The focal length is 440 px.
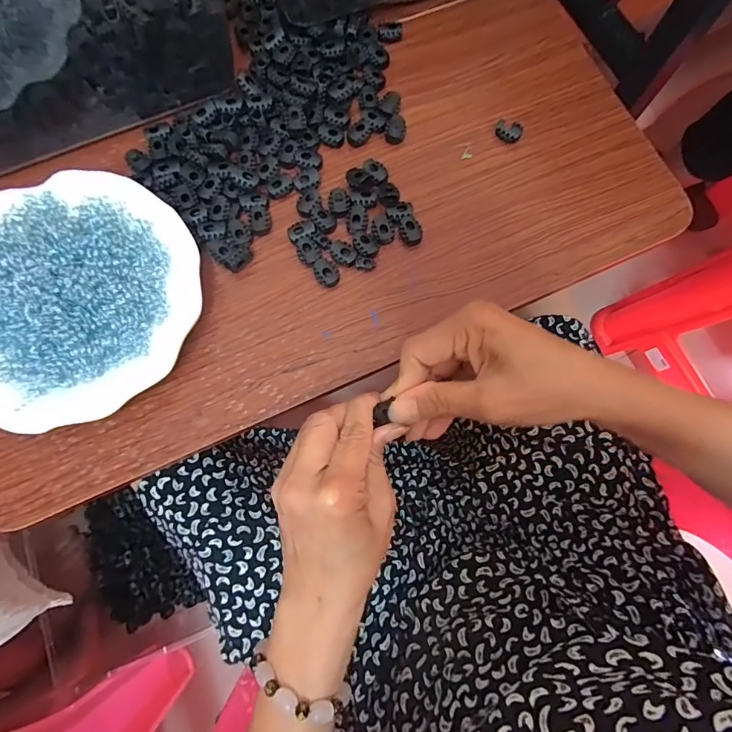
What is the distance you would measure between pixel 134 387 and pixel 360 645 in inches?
11.19

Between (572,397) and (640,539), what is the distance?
0.259m

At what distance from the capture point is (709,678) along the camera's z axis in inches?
8.73

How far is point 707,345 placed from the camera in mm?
879

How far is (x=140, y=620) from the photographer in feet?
2.445

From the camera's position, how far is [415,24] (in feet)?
1.295

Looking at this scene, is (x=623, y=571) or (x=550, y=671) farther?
(x=623, y=571)

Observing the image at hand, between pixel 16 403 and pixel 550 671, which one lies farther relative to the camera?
pixel 16 403

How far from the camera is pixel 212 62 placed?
351mm

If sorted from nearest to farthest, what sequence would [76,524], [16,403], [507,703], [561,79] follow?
[507,703] < [16,403] < [561,79] < [76,524]

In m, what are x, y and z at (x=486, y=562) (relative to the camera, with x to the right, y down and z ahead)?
(0.109, 0.177, 0.402)

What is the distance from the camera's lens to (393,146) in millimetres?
368

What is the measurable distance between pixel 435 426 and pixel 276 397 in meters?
0.120

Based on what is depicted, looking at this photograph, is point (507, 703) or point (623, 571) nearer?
point (507, 703)

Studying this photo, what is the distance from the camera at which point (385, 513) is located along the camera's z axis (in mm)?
265

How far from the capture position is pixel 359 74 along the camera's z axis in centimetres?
37.6

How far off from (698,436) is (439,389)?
15.4cm

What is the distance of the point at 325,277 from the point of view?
13.28 inches

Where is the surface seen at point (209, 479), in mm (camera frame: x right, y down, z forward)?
(-144, 104, 415)

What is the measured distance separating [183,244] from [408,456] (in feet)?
1.215

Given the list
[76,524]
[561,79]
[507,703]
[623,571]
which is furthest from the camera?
[76,524]

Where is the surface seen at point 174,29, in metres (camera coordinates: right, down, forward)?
(-0.133, -0.234, 0.304)

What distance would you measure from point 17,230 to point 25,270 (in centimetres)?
3.5
